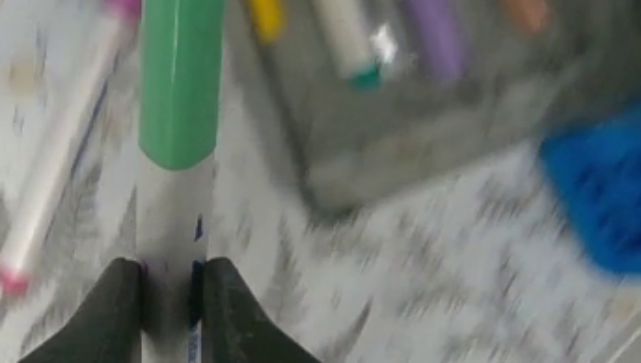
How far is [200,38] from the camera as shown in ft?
0.402

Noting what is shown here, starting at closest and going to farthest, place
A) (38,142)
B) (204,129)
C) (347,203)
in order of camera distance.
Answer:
(204,129), (38,142), (347,203)

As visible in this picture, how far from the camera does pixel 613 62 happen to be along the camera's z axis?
0.957 feet

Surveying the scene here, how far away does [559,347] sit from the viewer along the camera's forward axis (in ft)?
0.999

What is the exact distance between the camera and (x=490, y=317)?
11.65 inches

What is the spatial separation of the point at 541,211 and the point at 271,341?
0.692 ft

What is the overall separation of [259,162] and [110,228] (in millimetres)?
53

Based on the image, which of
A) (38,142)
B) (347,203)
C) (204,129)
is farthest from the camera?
(347,203)

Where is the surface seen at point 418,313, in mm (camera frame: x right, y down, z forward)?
(32, 46, 288)

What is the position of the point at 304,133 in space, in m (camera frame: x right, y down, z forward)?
(-0.006, -0.016, 0.269)

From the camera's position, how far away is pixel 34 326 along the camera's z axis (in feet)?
0.830

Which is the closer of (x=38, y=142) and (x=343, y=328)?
(x=38, y=142)

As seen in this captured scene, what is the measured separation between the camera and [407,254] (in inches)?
11.19

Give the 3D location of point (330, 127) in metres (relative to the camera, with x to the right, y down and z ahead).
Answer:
(0.002, -0.018, 0.271)

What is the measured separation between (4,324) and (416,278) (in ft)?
0.458

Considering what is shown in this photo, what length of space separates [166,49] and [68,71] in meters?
0.136

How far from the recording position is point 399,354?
28.9 centimetres

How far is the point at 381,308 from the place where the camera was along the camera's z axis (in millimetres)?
284

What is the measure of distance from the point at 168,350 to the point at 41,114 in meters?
0.128

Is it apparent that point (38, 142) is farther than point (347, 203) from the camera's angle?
No

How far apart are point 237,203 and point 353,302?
5.3 centimetres

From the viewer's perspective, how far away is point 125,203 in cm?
25.6
